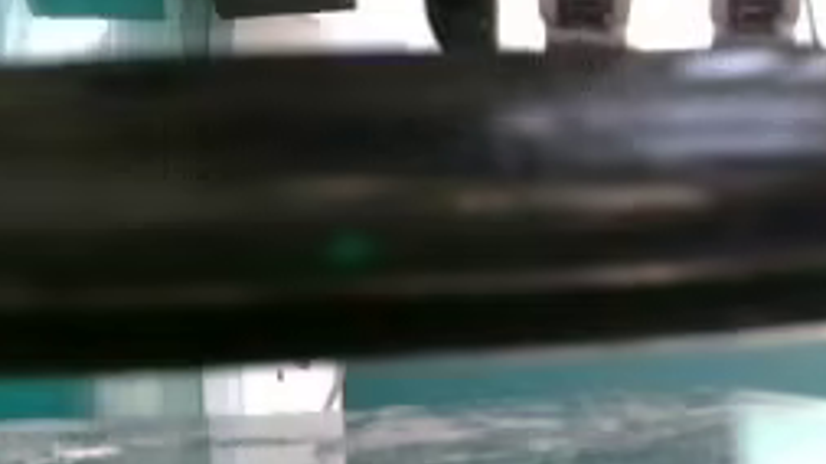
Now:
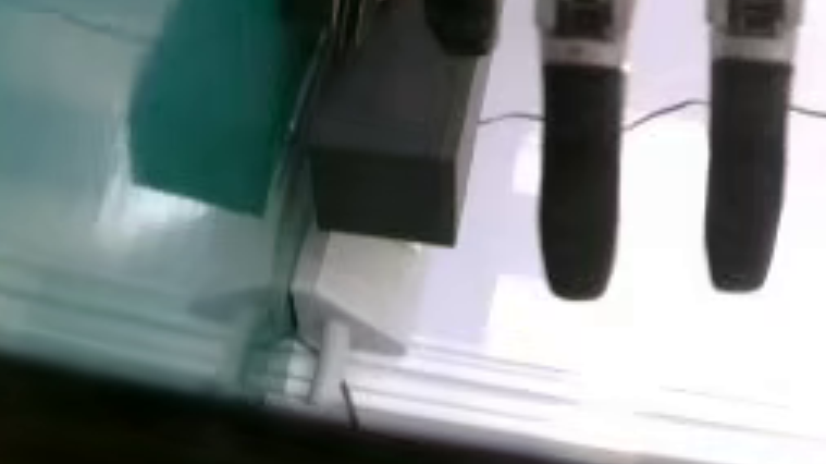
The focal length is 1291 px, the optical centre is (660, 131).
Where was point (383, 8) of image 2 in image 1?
out of view
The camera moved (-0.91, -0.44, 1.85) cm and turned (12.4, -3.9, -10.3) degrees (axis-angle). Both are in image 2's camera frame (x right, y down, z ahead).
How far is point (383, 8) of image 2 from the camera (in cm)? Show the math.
In image 1: out of view, so can't triangulate
Estimated depth ≈ 76.3 cm
